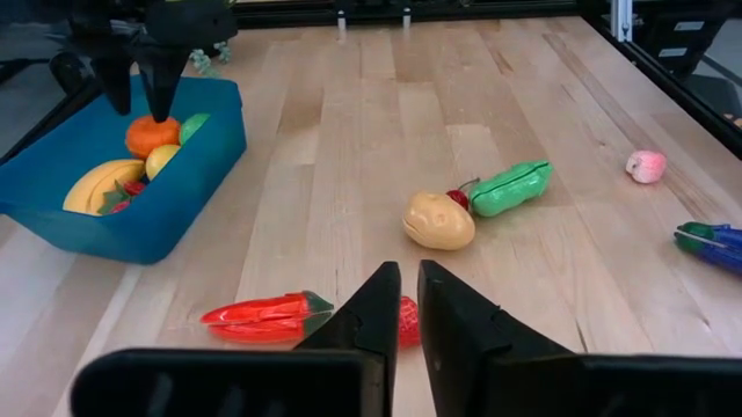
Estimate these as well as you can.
The real width of the pea pod at [518, 184] is roughly 2.9 cm.
Straight-line distance, the small red cherry at [457, 195] to the pea pod at [518, 184]: 5.1 cm.
Given the pea pod at [518, 184] and the red chili pepper at [295, 306], the farther one from the lens is the pea pod.
The distance between the lens and the small red cherry at [457, 195] is 31.4 cm.
